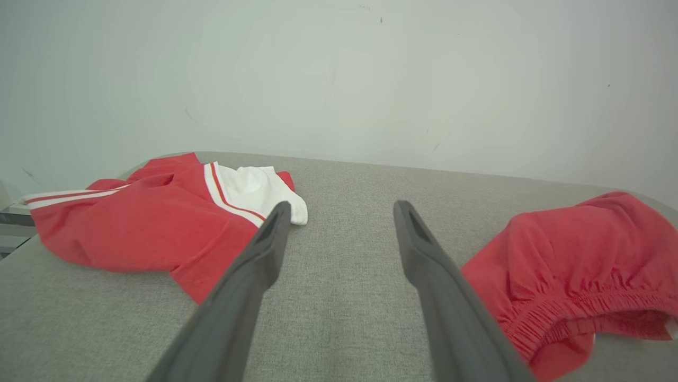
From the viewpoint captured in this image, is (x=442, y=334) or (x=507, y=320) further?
(x=507, y=320)

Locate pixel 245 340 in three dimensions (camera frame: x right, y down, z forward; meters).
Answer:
(-0.025, 0.037, 0.067)

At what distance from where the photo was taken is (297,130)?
58.4 centimetres

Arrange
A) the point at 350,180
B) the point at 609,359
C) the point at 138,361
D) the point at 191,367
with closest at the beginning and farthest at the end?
the point at 191,367 → the point at 138,361 → the point at 609,359 → the point at 350,180

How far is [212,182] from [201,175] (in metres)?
0.019

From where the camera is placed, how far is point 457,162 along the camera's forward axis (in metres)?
0.643

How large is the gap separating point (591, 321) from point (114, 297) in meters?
0.374

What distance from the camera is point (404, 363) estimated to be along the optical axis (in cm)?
17.8

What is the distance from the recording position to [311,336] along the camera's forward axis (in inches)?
7.31

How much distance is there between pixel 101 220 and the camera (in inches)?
8.08

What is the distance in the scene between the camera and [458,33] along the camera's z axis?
1.655 ft

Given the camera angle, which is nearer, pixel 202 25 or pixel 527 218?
pixel 527 218

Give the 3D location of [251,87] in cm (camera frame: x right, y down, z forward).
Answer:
(-18.9, -24.3, 53.7)

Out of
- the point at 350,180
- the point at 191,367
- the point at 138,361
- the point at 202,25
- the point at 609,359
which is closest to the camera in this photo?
the point at 191,367

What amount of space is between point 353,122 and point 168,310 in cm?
50.1

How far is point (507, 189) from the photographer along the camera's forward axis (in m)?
0.423

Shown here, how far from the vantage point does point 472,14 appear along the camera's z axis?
0.490 meters

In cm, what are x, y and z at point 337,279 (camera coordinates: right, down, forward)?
(-0.2, 6.9, 22.6)

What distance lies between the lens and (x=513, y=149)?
630mm

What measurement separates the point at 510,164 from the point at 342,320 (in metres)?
0.658

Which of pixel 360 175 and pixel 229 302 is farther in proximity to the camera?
pixel 360 175

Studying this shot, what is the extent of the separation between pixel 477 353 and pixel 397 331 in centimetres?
15.8

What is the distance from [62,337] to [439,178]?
474mm
